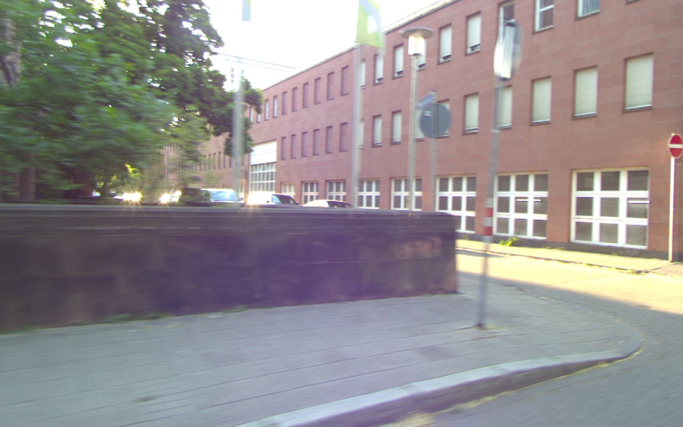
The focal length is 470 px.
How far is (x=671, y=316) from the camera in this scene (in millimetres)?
6581

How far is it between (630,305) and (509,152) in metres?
10.3

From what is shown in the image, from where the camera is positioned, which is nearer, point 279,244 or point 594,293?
point 279,244

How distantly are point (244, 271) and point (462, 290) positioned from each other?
11.6 feet

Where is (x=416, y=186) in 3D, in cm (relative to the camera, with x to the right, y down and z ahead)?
(335, -118, 2110)

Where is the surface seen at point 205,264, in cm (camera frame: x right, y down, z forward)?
(-154, 55, 525)

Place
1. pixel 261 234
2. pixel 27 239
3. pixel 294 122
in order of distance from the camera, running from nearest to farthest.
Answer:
pixel 27 239 → pixel 261 234 → pixel 294 122

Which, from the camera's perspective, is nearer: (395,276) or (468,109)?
(395,276)

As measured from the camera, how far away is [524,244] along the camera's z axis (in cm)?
1592

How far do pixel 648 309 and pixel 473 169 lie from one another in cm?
1172

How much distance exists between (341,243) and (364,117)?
60.8ft

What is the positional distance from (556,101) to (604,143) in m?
2.09

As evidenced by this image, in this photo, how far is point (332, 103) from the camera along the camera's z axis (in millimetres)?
26655

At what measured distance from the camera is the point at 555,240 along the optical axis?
50.5 feet

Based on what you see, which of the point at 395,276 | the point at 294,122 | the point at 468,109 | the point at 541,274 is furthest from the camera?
the point at 294,122

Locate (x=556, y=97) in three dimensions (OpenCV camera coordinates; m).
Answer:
(6.94, -3.62, 15.33)

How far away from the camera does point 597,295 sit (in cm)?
792

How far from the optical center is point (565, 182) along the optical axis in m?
15.1

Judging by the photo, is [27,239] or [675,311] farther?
[675,311]

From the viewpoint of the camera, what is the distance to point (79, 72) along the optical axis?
26.0 feet

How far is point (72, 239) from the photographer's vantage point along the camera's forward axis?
4550mm

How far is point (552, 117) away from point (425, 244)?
10.7 m

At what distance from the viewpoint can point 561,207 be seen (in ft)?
50.0
